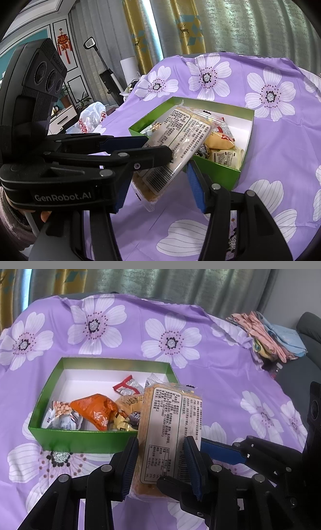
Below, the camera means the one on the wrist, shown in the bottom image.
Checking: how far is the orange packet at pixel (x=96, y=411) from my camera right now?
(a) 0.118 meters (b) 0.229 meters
b
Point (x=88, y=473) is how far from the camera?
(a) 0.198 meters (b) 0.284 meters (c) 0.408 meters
a
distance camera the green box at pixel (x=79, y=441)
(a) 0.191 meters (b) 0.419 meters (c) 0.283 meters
a
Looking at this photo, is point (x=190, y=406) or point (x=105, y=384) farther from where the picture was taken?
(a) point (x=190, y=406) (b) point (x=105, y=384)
b
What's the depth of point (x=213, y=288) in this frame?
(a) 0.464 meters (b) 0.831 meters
b
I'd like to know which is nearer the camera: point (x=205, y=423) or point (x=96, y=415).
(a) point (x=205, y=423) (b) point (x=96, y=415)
b
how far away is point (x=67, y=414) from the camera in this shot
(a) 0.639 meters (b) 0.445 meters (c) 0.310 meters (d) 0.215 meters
d
